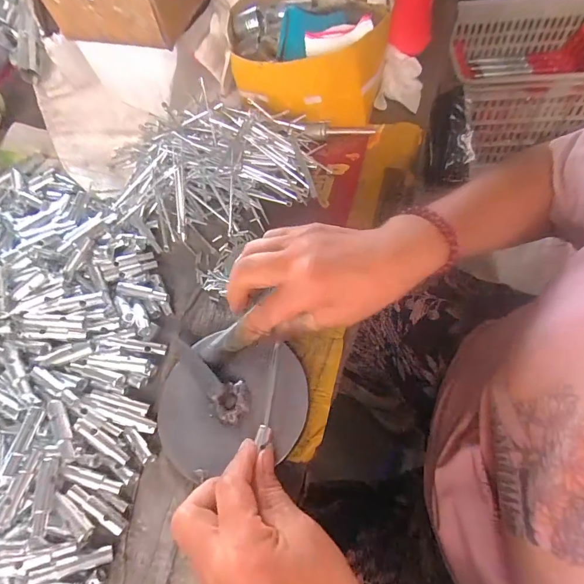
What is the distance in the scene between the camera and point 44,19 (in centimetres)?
50.3

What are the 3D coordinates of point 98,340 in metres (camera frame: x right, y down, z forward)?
(-0.175, 0.044, 0.354)

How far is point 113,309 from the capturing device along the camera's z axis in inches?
14.65

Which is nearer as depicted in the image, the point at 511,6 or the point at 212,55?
the point at 212,55

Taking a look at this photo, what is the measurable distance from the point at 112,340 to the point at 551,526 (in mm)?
367

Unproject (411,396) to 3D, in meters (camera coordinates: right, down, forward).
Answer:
(0.168, 0.147, 0.521)

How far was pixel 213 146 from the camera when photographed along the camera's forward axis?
16.83 inches

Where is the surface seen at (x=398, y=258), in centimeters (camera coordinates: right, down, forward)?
(8.2, -2.6, 28.6)

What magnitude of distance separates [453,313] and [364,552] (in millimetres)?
292

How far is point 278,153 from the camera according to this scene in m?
0.428

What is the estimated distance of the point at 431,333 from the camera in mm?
482

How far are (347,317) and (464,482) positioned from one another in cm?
20.1

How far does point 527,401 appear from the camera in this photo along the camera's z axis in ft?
0.906

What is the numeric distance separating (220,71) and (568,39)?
1.132 metres

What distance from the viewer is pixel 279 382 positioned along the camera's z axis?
12.60 inches

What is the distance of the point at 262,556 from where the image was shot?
21.9 cm

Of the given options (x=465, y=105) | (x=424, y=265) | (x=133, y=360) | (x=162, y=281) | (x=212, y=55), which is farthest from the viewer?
(x=465, y=105)

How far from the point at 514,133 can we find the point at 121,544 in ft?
3.928

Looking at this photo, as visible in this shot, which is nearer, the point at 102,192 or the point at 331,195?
the point at 331,195

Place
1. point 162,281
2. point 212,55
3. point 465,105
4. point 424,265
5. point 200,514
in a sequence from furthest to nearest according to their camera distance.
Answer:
point 465,105 > point 212,55 > point 162,281 > point 424,265 > point 200,514

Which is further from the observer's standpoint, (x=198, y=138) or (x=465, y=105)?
(x=465, y=105)

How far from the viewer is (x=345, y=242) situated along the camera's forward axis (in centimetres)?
29.8

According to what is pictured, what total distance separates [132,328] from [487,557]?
380 mm
